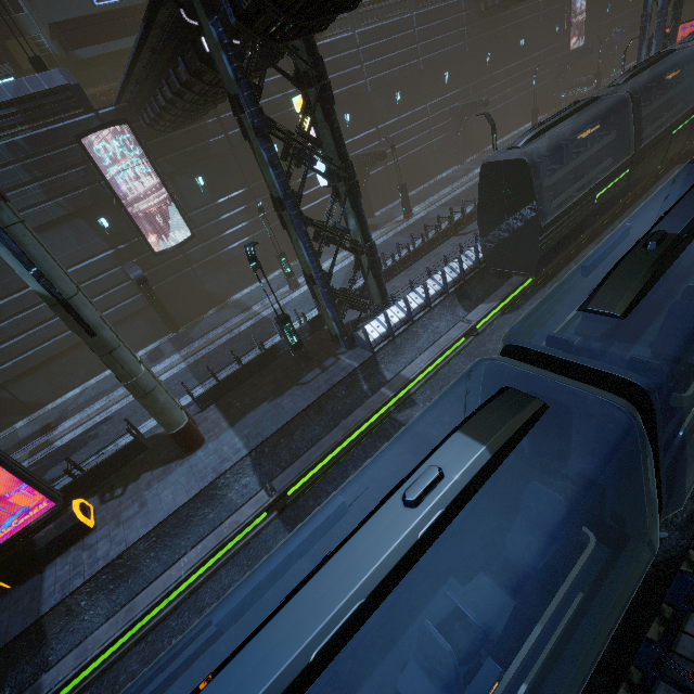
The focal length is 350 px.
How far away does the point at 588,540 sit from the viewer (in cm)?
419

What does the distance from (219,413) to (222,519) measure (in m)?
4.39

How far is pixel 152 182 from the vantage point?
2027cm

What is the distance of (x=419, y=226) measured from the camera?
2420cm

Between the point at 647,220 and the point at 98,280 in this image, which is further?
the point at 98,280

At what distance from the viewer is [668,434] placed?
6.82m

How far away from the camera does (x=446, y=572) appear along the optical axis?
185 inches

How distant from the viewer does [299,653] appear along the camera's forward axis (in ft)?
9.06

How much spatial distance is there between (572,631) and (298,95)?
620 inches

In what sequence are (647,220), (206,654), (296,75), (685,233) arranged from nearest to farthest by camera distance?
(685,233) < (206,654) < (296,75) < (647,220)

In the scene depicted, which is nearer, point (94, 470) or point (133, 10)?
point (94, 470)

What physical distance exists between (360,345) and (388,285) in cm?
530

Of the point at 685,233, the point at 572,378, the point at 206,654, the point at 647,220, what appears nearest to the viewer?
the point at 572,378

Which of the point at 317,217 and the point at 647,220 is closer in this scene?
the point at 647,220

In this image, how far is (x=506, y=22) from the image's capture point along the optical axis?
106 feet

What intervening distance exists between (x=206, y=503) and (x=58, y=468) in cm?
857

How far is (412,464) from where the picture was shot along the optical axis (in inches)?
429

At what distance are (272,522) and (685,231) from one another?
39.1ft

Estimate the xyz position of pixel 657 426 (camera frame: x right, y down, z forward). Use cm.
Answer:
(388, 99, 433)

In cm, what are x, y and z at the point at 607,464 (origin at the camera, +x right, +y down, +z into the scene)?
(351, 159, 468)

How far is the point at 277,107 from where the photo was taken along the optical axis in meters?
22.8

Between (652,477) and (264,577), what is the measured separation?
17.5 ft

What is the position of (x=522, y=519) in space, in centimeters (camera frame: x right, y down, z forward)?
(225, 222, 445)
